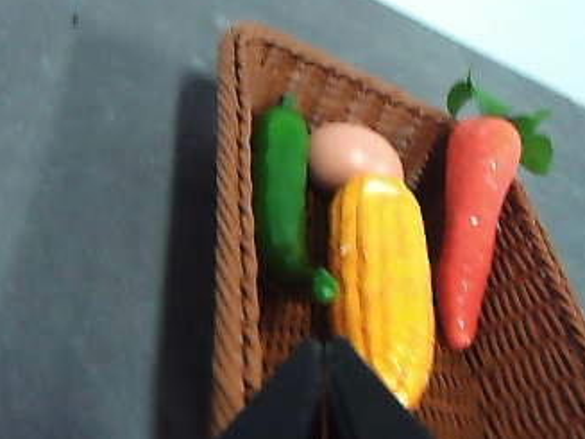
the yellow-orange corn @ column 381, row 287 vs the green pepper @ column 279, row 196 gripper proximity - The yellow-orange corn.
the brown wicker basket @ column 553, row 421 in-plane end effector correction - Right by 10.1 centimetres, then down by 16.4 centimetres.
